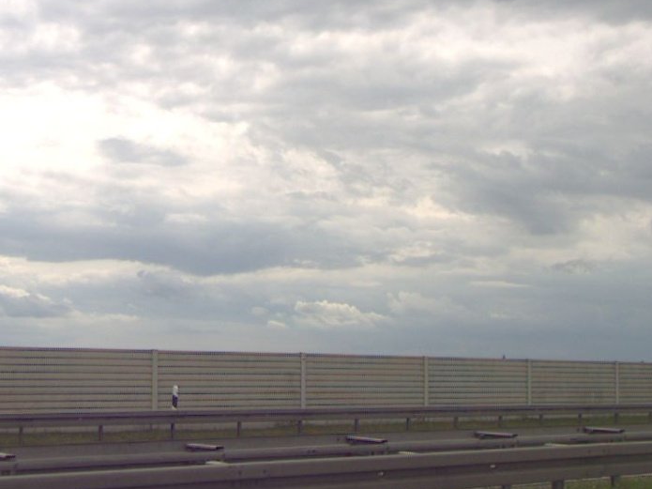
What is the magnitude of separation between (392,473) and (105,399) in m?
16.1

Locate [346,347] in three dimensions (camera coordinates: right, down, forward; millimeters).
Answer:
(546, 2923, 27928)

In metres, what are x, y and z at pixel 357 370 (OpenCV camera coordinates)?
(0.90, 3.59, 28.14)

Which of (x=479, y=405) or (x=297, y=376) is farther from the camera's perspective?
(x=479, y=405)

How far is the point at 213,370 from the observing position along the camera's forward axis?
24.5 meters

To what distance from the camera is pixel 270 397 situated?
25822 mm

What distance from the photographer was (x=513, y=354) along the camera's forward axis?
33.1m

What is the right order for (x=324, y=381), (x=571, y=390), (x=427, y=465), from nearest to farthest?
(x=427, y=465) < (x=324, y=381) < (x=571, y=390)

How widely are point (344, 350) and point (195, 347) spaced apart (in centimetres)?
539

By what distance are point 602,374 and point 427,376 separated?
9367 millimetres

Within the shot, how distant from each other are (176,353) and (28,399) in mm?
4348

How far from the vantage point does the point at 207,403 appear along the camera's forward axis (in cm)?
2215

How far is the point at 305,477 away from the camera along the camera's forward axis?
682 centimetres

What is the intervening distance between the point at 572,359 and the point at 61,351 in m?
20.3

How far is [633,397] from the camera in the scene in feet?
113

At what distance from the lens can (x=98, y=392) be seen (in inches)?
869

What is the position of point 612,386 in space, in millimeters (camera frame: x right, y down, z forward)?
(10166, 5098, 36741)

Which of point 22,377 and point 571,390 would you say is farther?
point 571,390

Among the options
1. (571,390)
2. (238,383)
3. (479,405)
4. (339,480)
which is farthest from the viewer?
(571,390)

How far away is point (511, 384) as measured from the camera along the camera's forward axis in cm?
3294

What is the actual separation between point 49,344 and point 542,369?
1899 cm

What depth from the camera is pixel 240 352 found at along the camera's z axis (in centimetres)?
2519

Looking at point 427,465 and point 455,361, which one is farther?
point 455,361
